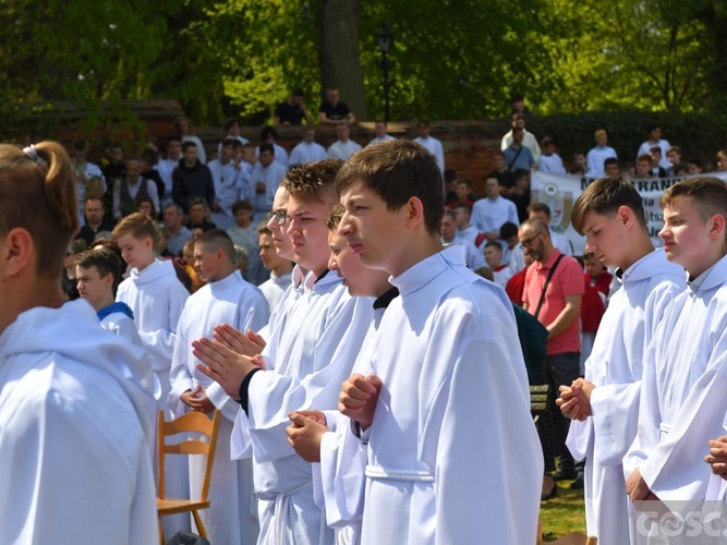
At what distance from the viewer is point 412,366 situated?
3.97m

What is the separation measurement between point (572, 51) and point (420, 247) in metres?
33.0

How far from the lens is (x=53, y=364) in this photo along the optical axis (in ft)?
8.28

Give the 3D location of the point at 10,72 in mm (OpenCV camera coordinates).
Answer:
(-6407, -3628, 23414)

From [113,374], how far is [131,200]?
1625cm

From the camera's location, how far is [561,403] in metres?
6.95

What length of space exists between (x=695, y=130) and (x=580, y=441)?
80.5 feet

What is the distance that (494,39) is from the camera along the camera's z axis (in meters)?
31.2

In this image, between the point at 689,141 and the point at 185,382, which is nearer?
the point at 185,382

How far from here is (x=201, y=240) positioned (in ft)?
32.4

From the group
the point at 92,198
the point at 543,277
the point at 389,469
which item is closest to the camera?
the point at 389,469

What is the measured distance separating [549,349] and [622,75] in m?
29.9

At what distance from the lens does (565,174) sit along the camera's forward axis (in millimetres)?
21004

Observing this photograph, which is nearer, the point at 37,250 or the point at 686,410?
the point at 37,250

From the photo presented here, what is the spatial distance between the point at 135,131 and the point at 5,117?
9.06 feet

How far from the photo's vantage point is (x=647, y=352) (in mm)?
6443

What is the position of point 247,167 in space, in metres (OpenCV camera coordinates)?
(-1.89, -1.72, 21.14)

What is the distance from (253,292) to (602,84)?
33.1 m

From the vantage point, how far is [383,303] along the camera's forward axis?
4582mm

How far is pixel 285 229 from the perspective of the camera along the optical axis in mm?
6105

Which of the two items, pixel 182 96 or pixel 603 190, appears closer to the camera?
pixel 603 190

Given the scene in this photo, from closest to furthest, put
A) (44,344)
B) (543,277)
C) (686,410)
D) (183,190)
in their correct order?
(44,344) → (686,410) → (543,277) → (183,190)

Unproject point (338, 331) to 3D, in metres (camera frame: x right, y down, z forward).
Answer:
(-0.11, 0.25, 5.48)
